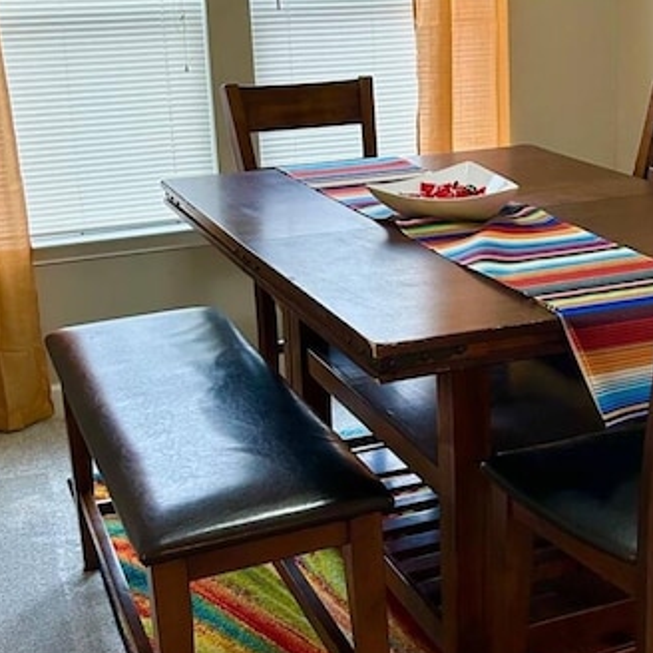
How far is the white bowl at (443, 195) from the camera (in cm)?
246.5
